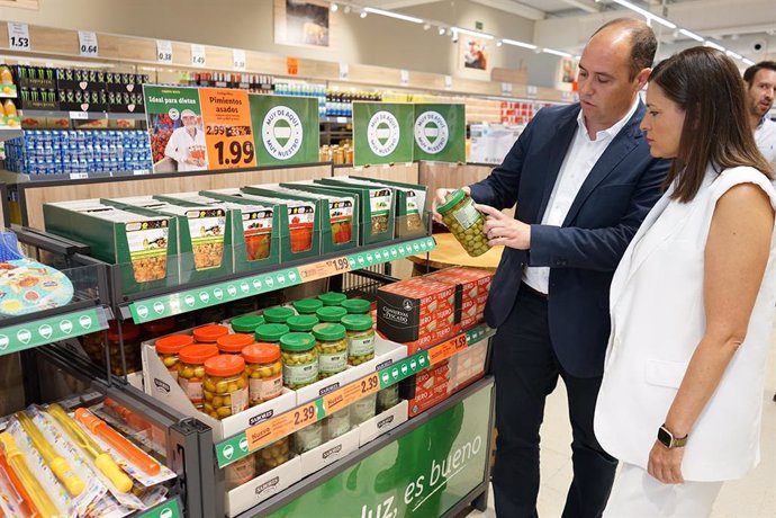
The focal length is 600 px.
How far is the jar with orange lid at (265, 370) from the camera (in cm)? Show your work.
Edge pixels: (259, 342), (268, 400)
True size: about 15.8 cm
Size in the image = sqrt((268 - 259)^2 + (400 - 342)^2) = 59 px
Depth = focal length * true size / size in the image = 600 * 15.8 / 59 = 160.7 cm
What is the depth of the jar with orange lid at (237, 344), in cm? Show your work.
Edge pixels: (216, 342), (254, 342)
True size: about 10.4 cm
Size in the image = 254 - 216 = 38 px
Depth = focal length * true size / size in the image = 600 * 10.4 / 38 = 164.2 cm
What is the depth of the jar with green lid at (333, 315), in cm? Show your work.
Edge pixels: (316, 314), (346, 314)
True size: about 9.9 cm
Size in the image = 346 - 316 = 30 px
Depth = focal length * true size / size in the image = 600 * 9.9 / 30 = 198.0 cm
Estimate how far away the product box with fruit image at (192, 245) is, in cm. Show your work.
Edge pixels: (104, 199), (232, 271)
True size: about 39.2 cm
Size in the image = sqrt((232 - 104)^2 + (271 - 199)^2) = 147 px
Depth = focal length * true size / size in the image = 600 * 39.2 / 147 = 160.0 cm
